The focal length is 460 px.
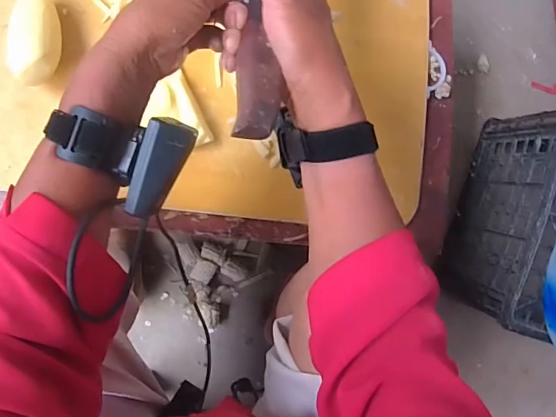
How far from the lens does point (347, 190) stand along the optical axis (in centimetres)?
30.6

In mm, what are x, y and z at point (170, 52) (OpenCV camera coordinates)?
(-74, -108, 295)

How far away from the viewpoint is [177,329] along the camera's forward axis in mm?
811

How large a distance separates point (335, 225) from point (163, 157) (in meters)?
0.13

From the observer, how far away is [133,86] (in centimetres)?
29.0

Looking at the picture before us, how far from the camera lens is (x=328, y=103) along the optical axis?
0.29 m

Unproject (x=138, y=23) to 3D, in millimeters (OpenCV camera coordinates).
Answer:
(-92, -123, 274)

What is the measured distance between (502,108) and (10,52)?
2.879ft

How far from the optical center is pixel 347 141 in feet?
0.98

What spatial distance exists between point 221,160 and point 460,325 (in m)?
0.67

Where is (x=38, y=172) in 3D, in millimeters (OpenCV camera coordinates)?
(-156, -24, 268)

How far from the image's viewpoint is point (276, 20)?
0.28 meters

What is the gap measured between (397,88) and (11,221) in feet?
1.47

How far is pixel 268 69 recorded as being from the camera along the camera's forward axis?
0.967ft

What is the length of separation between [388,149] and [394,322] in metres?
0.29

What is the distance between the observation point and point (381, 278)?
29.9cm

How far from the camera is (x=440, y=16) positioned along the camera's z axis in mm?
551
